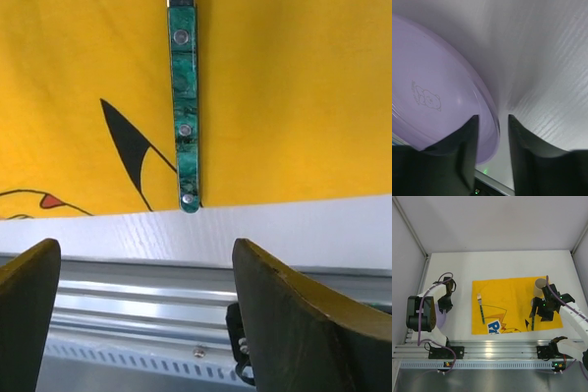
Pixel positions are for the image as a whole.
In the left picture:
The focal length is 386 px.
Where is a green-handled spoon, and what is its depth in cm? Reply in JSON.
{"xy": [182, 98], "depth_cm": 18.6}
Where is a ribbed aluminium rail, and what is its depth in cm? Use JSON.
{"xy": [136, 280], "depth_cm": 30.3}
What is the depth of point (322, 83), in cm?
17.1
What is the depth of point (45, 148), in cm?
24.0
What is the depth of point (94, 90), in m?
0.205
